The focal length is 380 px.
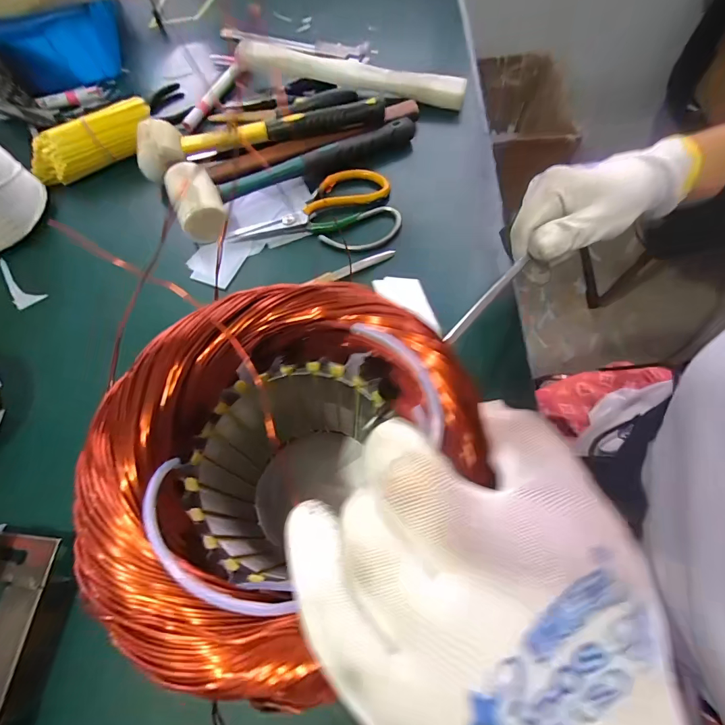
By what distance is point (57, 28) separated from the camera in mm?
479

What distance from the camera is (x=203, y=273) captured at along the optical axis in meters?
0.39

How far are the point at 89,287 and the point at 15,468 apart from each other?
188 mm

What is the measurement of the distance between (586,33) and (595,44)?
0.06 m

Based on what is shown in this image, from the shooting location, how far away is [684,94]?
94.1 cm

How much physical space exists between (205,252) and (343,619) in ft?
1.29

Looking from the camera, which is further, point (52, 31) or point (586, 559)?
point (52, 31)

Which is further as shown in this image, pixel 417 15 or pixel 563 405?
pixel 417 15

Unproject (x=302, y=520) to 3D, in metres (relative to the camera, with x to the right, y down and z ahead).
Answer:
(-0.018, 0.048, 0.114)

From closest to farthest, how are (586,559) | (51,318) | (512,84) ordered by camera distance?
1. (586,559)
2. (51,318)
3. (512,84)

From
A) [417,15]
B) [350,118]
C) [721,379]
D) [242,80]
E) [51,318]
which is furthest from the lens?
[417,15]

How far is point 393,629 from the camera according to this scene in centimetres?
9.3

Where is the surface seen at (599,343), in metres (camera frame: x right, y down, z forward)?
(0.705, -0.055, 1.124)

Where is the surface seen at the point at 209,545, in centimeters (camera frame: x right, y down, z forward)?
(-5.8, 6.9, 14.3)

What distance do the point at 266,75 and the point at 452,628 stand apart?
0.62 m

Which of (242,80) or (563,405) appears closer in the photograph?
(563,405)

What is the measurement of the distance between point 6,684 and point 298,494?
20.8 cm

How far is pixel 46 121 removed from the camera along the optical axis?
508 mm

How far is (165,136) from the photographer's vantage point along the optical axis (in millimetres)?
421

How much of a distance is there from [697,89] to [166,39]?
1194 mm

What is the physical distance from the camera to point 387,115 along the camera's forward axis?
1.527ft

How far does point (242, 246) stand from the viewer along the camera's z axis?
0.41 metres

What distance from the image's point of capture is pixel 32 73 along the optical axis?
52.0 cm
